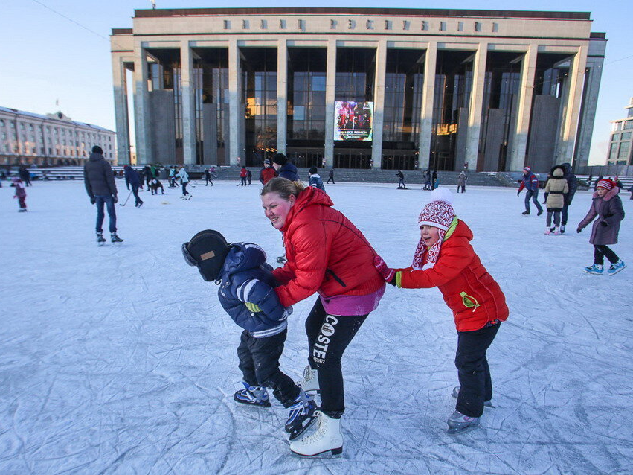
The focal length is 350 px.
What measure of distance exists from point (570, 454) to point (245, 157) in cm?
4186

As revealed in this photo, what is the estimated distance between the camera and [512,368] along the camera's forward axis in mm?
2500

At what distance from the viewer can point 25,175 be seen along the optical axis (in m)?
21.9

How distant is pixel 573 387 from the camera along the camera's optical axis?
7.50ft

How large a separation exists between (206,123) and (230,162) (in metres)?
8.83

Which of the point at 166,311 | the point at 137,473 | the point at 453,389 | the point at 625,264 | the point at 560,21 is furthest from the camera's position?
the point at 560,21

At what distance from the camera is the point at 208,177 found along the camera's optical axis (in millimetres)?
22991

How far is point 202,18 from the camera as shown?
34.1m

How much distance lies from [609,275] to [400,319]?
3482 millimetres

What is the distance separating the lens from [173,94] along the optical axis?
3978cm

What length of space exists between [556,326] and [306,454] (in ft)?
8.79

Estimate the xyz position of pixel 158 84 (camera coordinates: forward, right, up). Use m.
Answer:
(40.15, -18.17, 17.49)

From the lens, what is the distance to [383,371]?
2.43 meters

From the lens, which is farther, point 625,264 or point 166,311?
point 625,264

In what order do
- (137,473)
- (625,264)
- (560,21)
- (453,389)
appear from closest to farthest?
(137,473)
(453,389)
(625,264)
(560,21)

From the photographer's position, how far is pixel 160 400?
2.08 metres

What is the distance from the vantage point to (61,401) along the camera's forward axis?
2059 millimetres

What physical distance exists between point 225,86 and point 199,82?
113 inches

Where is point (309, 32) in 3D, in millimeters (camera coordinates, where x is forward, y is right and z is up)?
(33970, -740, 19794)

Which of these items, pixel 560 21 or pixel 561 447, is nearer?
pixel 561 447

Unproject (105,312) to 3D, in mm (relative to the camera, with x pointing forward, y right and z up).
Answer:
(3320, -2004, -709)

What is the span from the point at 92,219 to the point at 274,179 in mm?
9237

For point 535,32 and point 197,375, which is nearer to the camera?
point 197,375
